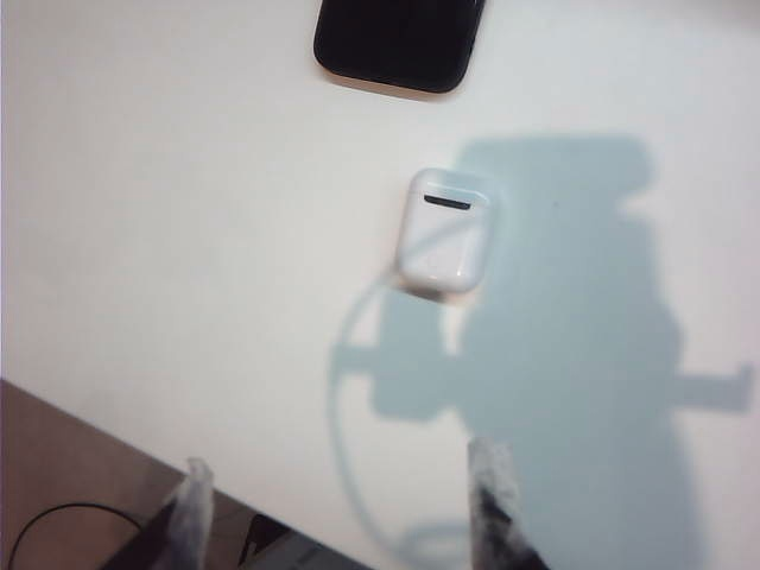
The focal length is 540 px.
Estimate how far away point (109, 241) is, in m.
0.34
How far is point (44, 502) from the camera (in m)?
1.19
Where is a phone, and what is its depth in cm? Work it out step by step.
Location: (412, 44)
Edges: (314, 46), (472, 46)
Size in pixels = 472 − 314 = 158 px
Real size ≈ 8.4 cm
Depth = focal length × real size ÷ size in pixels = 540 × 8.4 ÷ 158 = 28.7 cm
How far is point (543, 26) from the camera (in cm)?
25.7
